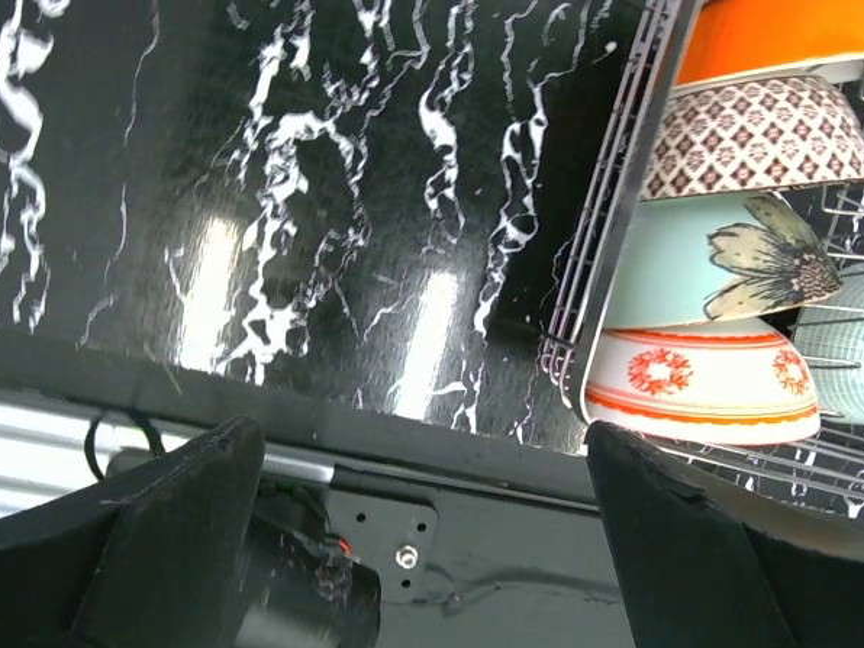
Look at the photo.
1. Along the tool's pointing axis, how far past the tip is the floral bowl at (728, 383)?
6 cm.
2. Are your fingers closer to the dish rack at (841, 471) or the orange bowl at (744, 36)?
The orange bowl.
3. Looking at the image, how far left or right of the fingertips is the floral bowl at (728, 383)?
12 cm to the right.
